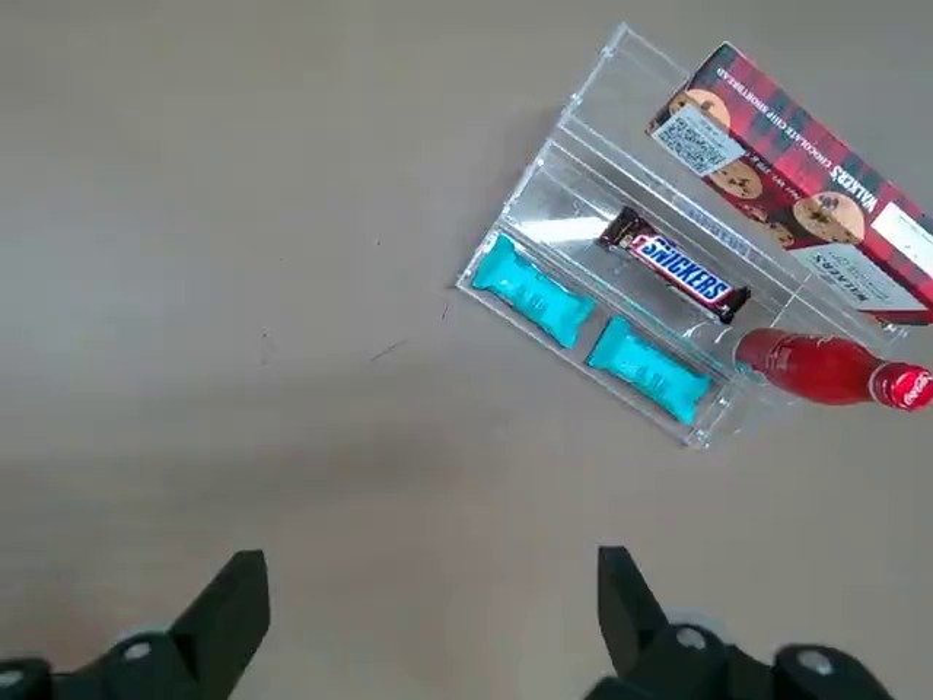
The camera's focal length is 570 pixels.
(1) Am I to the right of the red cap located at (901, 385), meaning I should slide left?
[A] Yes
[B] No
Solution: [B] No
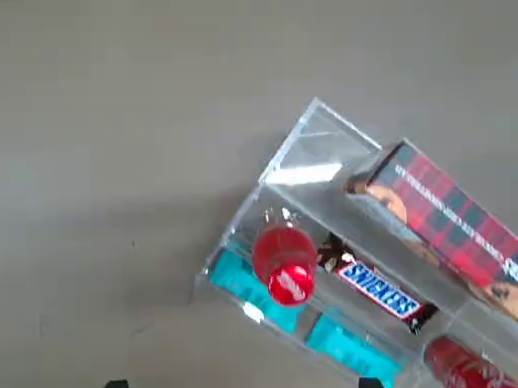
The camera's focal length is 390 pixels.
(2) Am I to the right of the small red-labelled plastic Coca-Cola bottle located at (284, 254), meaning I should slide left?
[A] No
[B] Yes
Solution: [A] No
